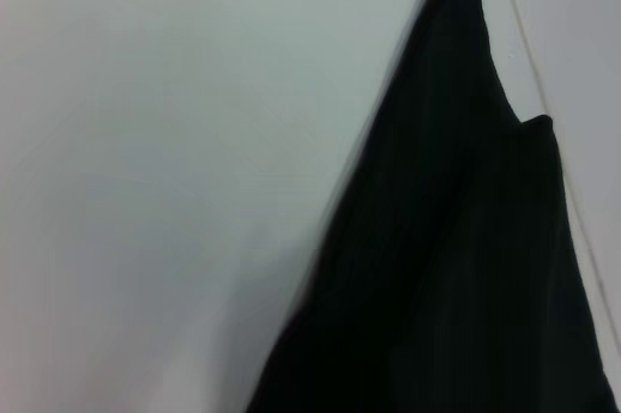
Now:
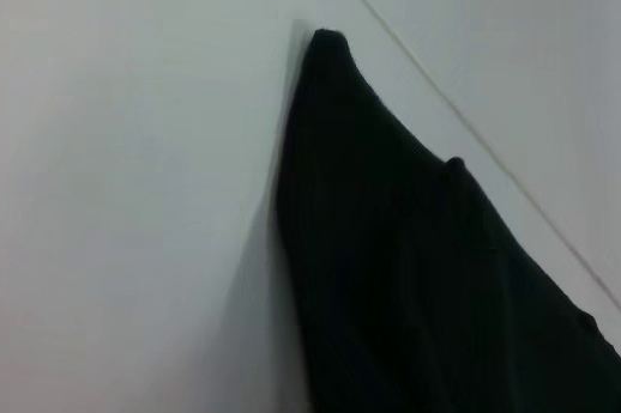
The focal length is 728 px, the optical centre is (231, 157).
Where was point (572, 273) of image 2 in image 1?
[583, 269]
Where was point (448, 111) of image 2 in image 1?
[533, 79]
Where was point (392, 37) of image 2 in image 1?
out of view
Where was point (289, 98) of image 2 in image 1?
[419, 7]
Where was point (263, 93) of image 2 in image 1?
out of view
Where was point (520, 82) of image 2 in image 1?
[592, 78]
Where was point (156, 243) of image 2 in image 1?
[293, 90]
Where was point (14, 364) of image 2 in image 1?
[171, 145]
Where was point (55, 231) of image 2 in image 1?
[223, 42]
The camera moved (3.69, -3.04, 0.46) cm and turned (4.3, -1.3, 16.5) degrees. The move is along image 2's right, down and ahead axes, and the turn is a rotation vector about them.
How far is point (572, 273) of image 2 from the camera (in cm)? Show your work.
Same point in image 1: (583, 269)
Lens distortion: small
Without the rotation = (583, 269) rotated by (-4.3, 1.3, -16.5) degrees = (632, 217)
Shift in x = 632 − 572 = 60 px
Pixels from centre = 632 − 231 = 401 px
Depth = (focal length × move right − pixels from centre × move ahead) ÷ shift = (728 × 3.69 − 401 × 0.46) ÷ 60 = (2686.32 − 184.46) ÷ 60 = 2501.86 ÷ 60 = 41.7 cm
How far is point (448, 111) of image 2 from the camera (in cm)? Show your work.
Same point in image 1: (533, 79)
Lens distortion: small
Without the rotation = (533, 79) rotated by (-4.3, 1.3, -16.5) degrees = (522, 48)
Shift in x = 522 − 448 = 74 px
Pixels from centre = 522 − 231 = 291 px
Depth = (focal length × move right − pixels from centre × move ahead) ÷ shift = (728 × 3.69 − 291 × 0.46) ÷ 74 = (2686.32 − 133.86) ÷ 74 = 2552.46 ÷ 74 = 34.5 cm
